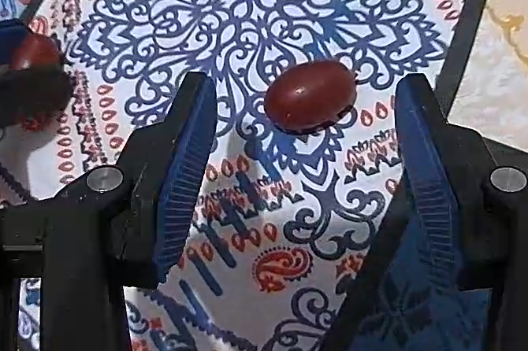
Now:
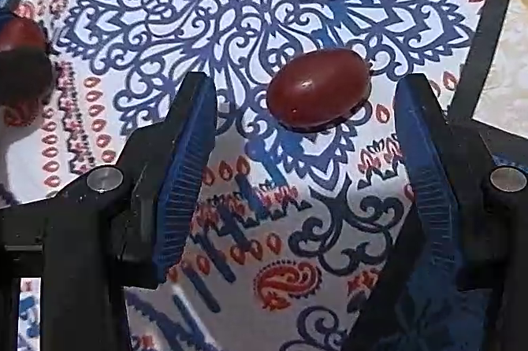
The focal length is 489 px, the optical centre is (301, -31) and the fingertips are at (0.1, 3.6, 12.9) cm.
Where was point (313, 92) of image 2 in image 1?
[306, 99]
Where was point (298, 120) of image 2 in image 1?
[291, 124]
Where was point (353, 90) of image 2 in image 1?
[340, 97]
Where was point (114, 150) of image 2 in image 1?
[122, 150]
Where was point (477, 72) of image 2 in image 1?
[451, 82]
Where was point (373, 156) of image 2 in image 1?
[358, 155]
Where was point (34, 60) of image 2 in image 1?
[56, 77]
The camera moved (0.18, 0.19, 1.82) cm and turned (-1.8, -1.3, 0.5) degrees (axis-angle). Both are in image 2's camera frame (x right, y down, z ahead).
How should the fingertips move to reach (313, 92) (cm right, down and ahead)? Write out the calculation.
Match in image 1: (306, 99)
Lens distortion: small
Without the rotation = (306, 99) rotated by (1.8, 1.3, -0.5) degrees = (318, 83)
Shift in y = 83 − 92 = -9 px, too small to triangulate
Depth by eye ≈ 12.3 cm
Right of the camera = (x − centre x) × depth / focal length = (313 − 301) × 12.3 / 489 = 0.3 cm
Down from the camera = (y − centre y) × depth / focal length = (92 − (-31)) × 12.3 / 489 = 3.1 cm
Offset = (right, down, depth) − fingertips = (0.3, 3.1, 12.3) − (0.1, 3.6, 12.9) = (0.2, -0.5, -0.6) cm
Between the fingers? yes
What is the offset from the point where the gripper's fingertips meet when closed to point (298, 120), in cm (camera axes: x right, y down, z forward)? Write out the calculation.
Match in image 1: (291, 124)
Lens distortion: too large to triangulate
Depth by eye ≈ 12.5 cm
Right of the camera = (x − centre x) × depth / focal length = (298 − 301) × 12.5 / 489 = -0.1 cm
Down from the camera = (y − centre y) × depth / focal length = (120 − (-31)) × 12.5 / 489 = 3.9 cm
Offset = (right, down, depth) − fingertips = (-0.1, 3.9, 12.5) − (0.1, 3.6, 12.9) = (-0.2, 0.3, -0.4) cm
Between the fingers? yes
